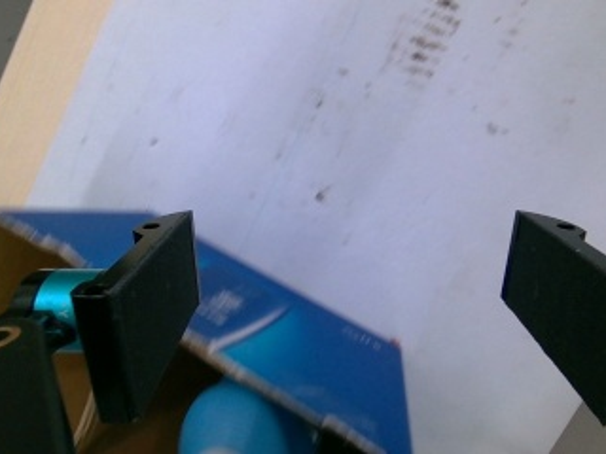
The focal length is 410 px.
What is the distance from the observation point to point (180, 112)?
368 millimetres

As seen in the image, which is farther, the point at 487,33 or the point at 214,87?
the point at 214,87

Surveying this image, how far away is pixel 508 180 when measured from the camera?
319 millimetres

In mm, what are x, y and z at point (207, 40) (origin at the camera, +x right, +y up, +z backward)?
(-83, 163, -360)

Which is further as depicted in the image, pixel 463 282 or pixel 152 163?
pixel 152 163

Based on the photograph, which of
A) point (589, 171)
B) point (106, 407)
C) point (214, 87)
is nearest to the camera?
point (106, 407)

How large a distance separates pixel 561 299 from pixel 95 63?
41.9 centimetres

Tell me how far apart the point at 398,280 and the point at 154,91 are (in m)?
0.271

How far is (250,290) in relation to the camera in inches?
12.04

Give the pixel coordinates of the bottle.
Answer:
[228,426]

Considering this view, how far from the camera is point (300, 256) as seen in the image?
0.354m

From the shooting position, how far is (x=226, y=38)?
0.356 meters

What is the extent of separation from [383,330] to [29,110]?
0.387 m

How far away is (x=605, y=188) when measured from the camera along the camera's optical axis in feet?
1.005

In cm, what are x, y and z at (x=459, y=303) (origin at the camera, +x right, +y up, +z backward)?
(12.8, -6.3, -33.1)

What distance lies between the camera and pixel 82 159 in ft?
1.274

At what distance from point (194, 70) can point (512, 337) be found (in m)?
0.350

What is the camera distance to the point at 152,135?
1.226ft
